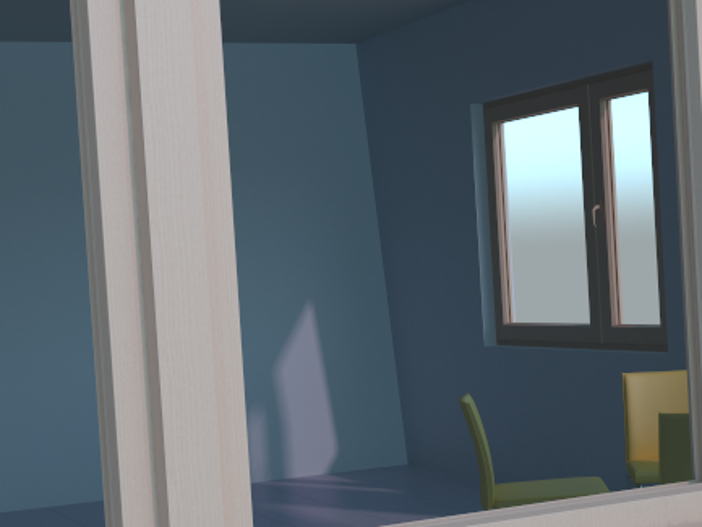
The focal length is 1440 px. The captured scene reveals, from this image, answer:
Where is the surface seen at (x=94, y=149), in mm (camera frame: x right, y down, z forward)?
(-306, -136, 1712)

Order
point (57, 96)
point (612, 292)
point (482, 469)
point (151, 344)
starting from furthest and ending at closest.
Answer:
1. point (57, 96)
2. point (612, 292)
3. point (482, 469)
4. point (151, 344)

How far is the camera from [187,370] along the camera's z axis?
172cm

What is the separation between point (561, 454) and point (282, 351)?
73.7 inches

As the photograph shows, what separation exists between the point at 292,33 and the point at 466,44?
1.09 metres

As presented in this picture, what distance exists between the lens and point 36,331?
754 cm

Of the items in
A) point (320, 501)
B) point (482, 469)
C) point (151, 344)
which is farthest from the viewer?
point (320, 501)

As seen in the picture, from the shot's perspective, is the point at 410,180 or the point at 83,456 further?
the point at 410,180

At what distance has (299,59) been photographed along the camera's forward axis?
8496 mm

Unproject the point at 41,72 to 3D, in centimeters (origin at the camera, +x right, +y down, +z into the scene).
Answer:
(-168, -104, 778)

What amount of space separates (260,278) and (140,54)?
6460 mm

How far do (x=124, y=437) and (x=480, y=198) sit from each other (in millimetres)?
5970

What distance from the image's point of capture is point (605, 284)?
671 centimetres

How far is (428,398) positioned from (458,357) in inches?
16.4

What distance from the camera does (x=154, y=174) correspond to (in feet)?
5.62

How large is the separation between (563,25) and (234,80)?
2.22 meters

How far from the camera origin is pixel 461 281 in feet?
25.4

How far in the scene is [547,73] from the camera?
6.94 m

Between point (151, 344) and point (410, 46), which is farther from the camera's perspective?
point (410, 46)

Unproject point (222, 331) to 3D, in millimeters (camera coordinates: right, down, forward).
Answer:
(-159, 84, 1773)

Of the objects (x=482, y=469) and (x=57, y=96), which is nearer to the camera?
(x=482, y=469)

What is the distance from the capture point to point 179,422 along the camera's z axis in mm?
1717

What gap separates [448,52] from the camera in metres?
7.74
